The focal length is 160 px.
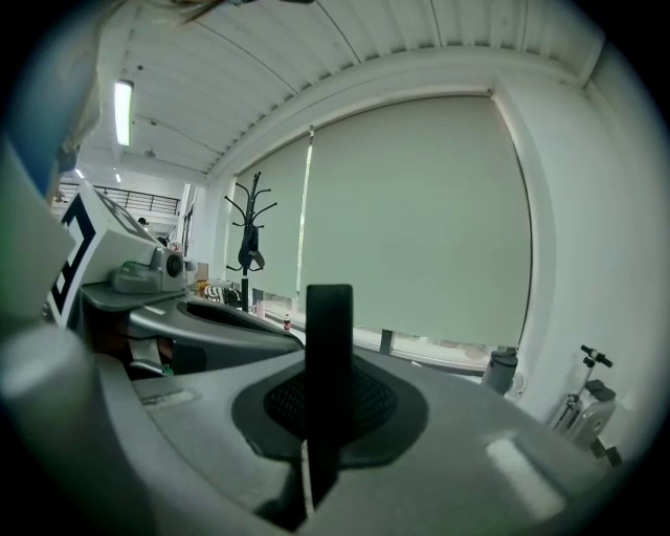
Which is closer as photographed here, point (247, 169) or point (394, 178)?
point (394, 178)

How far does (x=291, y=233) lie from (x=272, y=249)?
0.341 m

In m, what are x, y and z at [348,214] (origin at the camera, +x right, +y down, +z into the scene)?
(0.086, -0.454, 1.270)

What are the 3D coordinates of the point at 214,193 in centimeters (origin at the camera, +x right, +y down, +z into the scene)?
(-243.2, -148.9, 247.5)

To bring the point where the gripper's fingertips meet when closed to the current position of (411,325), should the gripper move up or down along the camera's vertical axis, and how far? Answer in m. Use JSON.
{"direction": "down", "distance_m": 0.340}

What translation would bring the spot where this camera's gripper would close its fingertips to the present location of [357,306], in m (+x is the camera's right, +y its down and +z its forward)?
(0.162, 0.242, 1.109)

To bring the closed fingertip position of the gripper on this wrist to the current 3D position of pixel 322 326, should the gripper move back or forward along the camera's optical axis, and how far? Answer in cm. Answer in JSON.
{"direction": "back", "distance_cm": 2.0}

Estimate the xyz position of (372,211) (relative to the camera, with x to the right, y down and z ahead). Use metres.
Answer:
(0.266, -0.438, 1.167)

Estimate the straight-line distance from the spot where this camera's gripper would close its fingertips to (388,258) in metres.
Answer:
1.072

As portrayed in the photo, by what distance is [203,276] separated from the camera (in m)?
2.597

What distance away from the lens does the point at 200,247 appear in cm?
275.2

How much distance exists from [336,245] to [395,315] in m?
0.722

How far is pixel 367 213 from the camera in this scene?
3.886 feet

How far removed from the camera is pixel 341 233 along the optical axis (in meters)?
1.296

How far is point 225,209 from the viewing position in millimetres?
2369

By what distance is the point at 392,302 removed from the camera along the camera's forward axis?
108.5 cm

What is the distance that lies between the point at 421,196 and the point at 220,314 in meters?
1.241

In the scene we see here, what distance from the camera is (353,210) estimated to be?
1.244m

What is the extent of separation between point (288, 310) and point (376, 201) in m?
1.615

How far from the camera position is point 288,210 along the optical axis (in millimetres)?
1623

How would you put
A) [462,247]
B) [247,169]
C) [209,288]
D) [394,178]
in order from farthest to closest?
[247,169] → [209,288] → [394,178] → [462,247]

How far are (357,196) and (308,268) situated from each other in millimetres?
779

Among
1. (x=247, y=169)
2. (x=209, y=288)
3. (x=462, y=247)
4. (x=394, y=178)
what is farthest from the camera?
(x=247, y=169)

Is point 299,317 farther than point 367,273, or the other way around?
point 299,317

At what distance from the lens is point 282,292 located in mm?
1652

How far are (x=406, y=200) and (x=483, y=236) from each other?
572mm

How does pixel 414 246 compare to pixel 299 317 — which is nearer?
pixel 414 246
